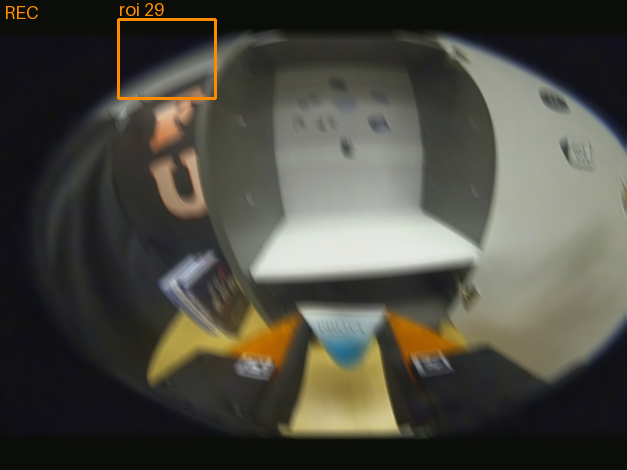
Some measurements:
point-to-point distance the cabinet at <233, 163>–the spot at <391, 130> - 0.41m
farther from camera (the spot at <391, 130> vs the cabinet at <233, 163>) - The spot at <391, 130>
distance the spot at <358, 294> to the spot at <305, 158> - 0.43m
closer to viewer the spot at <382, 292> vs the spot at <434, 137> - The spot at <434, 137>
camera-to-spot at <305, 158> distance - 0.51m
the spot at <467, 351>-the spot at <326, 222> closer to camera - The spot at <467, 351>
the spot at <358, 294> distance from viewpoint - 0.54m
